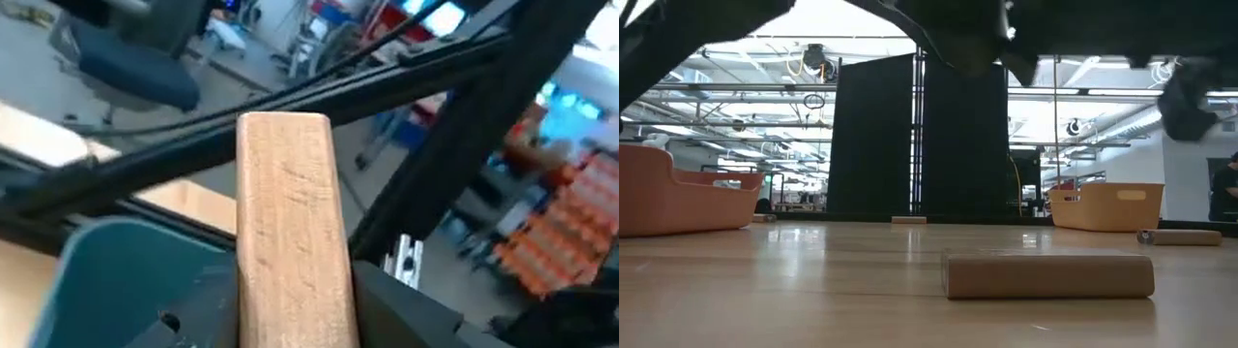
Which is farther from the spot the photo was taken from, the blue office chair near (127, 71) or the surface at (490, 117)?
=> the blue office chair near (127, 71)
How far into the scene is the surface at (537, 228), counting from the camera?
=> 3.209 m
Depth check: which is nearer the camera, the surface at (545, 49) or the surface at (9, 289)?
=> the surface at (9, 289)
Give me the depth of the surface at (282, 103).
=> 0.281 m
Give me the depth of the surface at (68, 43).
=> 1.644 m
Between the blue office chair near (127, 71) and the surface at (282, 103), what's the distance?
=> 1.607 m
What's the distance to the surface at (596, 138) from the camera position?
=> 3.453 m
